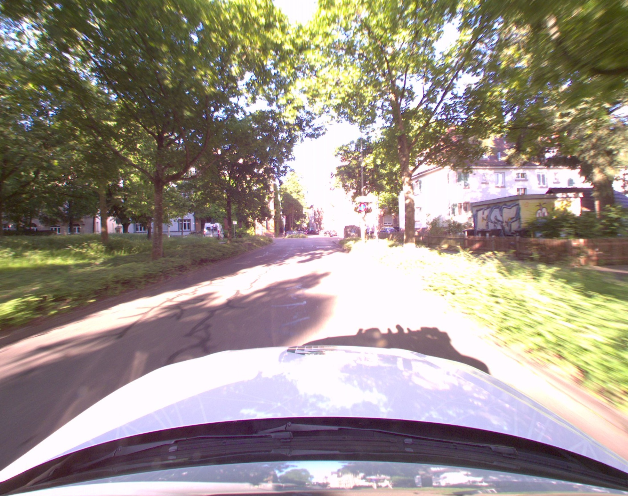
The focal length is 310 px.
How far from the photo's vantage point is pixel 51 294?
230 inches

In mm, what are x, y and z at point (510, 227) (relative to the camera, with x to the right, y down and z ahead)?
(10511, -1147, 16891)

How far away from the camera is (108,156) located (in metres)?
11.6

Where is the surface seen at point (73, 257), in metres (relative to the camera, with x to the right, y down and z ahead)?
(-10.89, 0.37, 13.82)

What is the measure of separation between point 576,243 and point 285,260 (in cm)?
1145

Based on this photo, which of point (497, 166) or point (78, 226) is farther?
point (78, 226)

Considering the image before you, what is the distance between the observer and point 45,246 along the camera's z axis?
15.8 meters

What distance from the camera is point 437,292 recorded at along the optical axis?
6.74m

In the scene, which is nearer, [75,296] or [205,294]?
[75,296]

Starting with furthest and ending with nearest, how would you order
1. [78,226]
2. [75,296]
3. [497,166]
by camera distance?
[78,226] > [497,166] > [75,296]

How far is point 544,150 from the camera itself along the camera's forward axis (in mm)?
17620

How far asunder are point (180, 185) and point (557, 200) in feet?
79.5

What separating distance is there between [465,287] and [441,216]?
19816 mm

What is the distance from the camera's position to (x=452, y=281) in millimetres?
6331

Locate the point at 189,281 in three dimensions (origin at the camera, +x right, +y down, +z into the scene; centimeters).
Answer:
(-412, 106, 1018)

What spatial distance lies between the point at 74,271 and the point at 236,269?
5.96 meters

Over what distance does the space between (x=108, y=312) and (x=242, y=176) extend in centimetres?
1729

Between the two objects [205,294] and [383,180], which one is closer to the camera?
[205,294]

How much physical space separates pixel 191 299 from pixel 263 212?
25.4 metres

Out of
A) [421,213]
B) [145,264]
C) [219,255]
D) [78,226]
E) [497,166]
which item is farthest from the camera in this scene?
[78,226]

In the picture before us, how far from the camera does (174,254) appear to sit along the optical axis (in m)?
12.9

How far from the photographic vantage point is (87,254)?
1472 centimetres

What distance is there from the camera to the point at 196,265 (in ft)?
43.4
